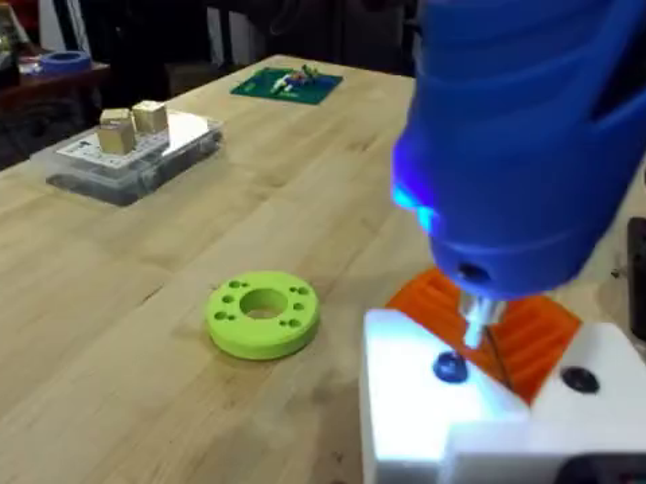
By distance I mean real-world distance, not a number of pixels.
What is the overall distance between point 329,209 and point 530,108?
0.463m

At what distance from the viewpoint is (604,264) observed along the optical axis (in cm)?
47.7

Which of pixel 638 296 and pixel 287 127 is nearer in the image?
pixel 638 296

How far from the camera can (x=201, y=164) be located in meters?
0.640

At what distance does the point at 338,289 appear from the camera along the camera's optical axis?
440mm

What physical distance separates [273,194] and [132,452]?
33.5 centimetres

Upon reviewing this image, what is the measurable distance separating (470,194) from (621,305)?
0.403 m

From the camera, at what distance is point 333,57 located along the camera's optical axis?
1.885 meters

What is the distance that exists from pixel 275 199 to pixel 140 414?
0.296m

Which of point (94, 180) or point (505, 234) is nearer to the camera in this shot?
point (505, 234)

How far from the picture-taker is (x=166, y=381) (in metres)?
0.355

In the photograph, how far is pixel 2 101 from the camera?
1.113 meters

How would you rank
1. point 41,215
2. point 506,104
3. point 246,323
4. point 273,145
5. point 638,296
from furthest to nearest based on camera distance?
1. point 273,145
2. point 41,215
3. point 638,296
4. point 246,323
5. point 506,104

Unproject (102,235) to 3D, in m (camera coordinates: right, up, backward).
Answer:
(-0.221, 0.006, -0.504)

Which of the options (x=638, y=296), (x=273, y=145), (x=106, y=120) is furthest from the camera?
(x=273, y=145)

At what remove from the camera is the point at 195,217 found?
1.757 feet

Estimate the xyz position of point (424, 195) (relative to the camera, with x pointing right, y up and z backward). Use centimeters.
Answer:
(2.4, 1.1, -11.5)

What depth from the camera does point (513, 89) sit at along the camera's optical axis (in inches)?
3.62

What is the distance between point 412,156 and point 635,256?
452mm

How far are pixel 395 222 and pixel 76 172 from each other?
1.186 feet

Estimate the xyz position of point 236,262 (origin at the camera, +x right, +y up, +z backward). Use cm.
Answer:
(-8.2, -2.0, -46.9)

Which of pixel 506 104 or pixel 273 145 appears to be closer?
pixel 506 104

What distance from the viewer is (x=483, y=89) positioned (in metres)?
0.095
